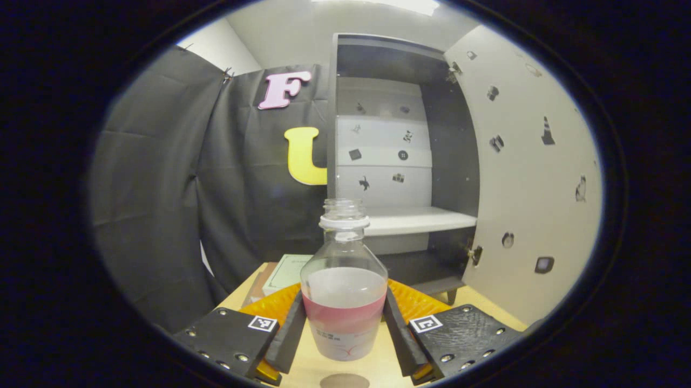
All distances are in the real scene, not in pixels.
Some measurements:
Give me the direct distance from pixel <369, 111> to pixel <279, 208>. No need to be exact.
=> About 62 centimetres
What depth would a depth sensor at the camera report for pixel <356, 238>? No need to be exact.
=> About 10 centimetres
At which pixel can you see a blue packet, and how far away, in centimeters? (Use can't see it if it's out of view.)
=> can't see it
